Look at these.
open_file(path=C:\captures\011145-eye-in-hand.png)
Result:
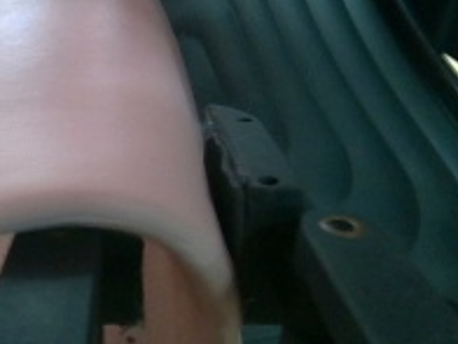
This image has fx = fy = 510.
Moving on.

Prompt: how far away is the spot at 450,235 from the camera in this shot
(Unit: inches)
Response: 8.2 in.

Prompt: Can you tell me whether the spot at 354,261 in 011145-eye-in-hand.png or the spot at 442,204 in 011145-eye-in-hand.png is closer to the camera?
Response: The spot at 354,261 in 011145-eye-in-hand.png.

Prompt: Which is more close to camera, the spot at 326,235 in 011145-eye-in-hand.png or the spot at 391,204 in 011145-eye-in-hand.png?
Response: The spot at 326,235 in 011145-eye-in-hand.png.

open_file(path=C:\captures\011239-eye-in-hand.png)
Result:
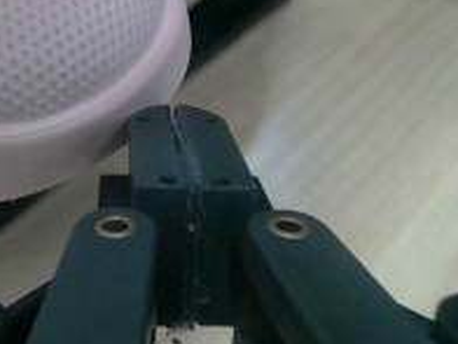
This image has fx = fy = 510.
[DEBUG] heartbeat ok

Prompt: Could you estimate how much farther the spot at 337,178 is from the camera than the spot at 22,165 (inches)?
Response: 5.2 in.

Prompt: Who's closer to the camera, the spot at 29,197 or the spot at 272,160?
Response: The spot at 29,197.

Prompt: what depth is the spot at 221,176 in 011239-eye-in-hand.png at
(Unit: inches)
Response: 3.6 in.

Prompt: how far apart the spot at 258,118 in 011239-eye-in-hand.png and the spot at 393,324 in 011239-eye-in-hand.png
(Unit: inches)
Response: 7.6 in.

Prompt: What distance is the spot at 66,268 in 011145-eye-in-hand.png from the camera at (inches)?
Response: 2.5 in.

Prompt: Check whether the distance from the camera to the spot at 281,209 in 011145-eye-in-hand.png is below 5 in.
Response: Yes.

